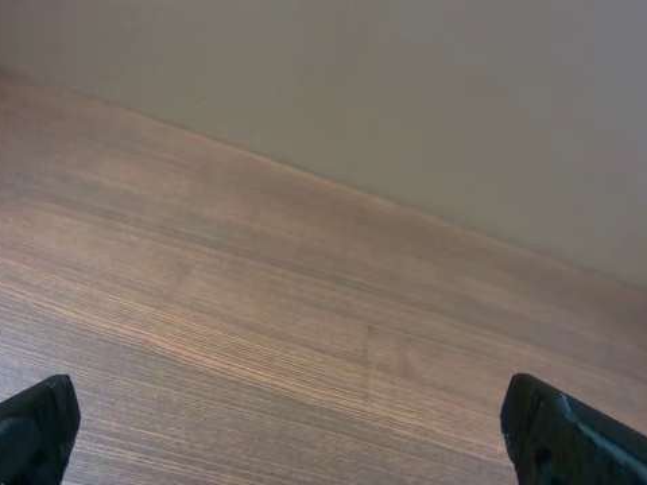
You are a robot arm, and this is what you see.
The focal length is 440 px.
is the surface at (560, 159) nearer to camera compared to the surface at (551, 344)
Answer: nope
Estimate the distance that separates the surface at (551, 344) and the surface at (77, 159). Answer in a sentence.
Answer: The direct distance between the surface at (551, 344) and the surface at (77, 159) works out to 0.546 m.
If you measured straight from the surface at (93, 104) to the surface at (201, 441) with a ruler, what would you get? Answer in a sentence.
Answer: The distance of the surface at (93, 104) from the surface at (201, 441) is about 0.501 m.
Can you tell how far the surface at (93, 104) is from the camera? Answer in a sentence.
Answer: The surface at (93, 104) is at a depth of 0.570 m.
Which object has the greater depth, the surface at (155, 138) or the surface at (201, 441)? Answer in a sentence.
Answer: When the surface at (155, 138) and the surface at (201, 441) are compared by camera distance, the farther is the surface at (155, 138).
How far into the scene is the surface at (522, 186), counting from the camera? Answer in a sentence.
Answer: The picture puts the surface at (522, 186) at a depth of 0.629 m.
Estimate the distance from the camera to the surface at (77, 159). Answer in a sentence.
Answer: The camera is separated from the surface at (77, 159) by 0.451 m.
